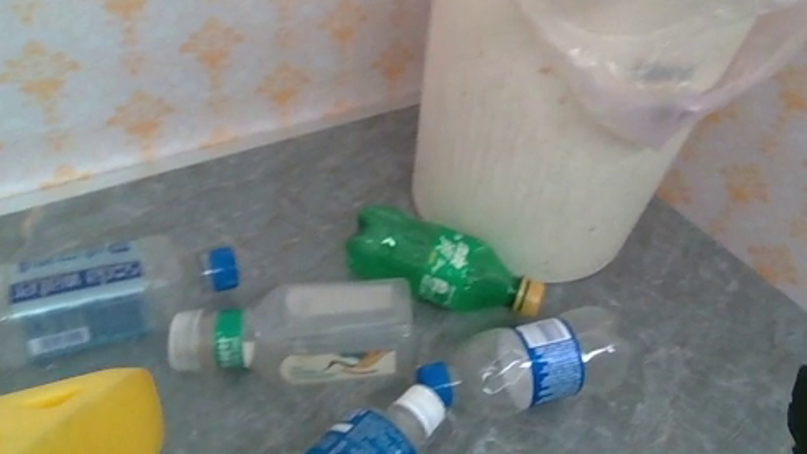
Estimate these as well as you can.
In standard image pixel coordinates, would the check x(the small green bottle at (450, 267)) > x(the blue-capped bottle at (57, 306)) pass?
1: no
2: yes

2

Scanning the gripper right-to-left across the camera view, does it line up with the blue label at (363, 453) after or before crossing where it is now?
1: before
2: after

2

Reading the picture as a north-up map, is the blue label at (363, 453) further north than the small green bottle at (450, 267)?
1: no
2: yes

1

Counting sideways only, which of the blue-capped bottle at (57, 306) or the small green bottle at (450, 267) sits farther from the left side of the frame?
1: the blue-capped bottle
2: the small green bottle

2

